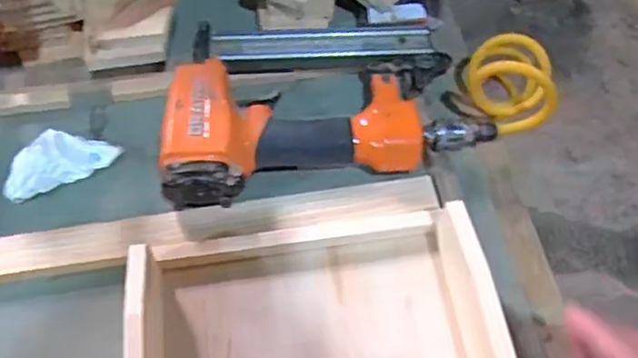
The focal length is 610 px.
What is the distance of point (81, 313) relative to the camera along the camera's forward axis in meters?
0.449

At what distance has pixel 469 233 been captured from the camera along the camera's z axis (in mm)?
409

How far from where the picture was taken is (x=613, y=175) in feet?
3.512

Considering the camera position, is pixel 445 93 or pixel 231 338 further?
pixel 445 93

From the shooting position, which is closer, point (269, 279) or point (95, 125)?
point (269, 279)

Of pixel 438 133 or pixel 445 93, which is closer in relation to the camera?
pixel 438 133

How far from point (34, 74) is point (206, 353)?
28.9cm

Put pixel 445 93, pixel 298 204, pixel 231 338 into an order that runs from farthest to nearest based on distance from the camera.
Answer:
pixel 445 93 > pixel 298 204 > pixel 231 338

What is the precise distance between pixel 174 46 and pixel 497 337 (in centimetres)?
39.1

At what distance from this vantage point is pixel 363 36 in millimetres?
538

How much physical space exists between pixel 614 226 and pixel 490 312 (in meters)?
0.732

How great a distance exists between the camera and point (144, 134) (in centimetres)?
51.7

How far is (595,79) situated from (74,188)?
3.363 feet

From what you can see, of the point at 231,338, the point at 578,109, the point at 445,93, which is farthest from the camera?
the point at 578,109

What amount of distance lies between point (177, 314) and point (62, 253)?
0.102 m

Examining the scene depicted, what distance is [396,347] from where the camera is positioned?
425 millimetres

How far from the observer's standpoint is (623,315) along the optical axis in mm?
959

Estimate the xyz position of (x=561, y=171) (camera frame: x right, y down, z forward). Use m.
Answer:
(0.416, -0.013, 1.053)

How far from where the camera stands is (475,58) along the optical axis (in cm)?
53.1

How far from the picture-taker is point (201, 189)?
1.478 feet

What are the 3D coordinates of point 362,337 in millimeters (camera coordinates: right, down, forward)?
(30, 111, 429)

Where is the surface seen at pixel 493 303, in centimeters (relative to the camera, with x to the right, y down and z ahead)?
(10.8, 7.7, 38.0)

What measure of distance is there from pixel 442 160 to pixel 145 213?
9.38 inches
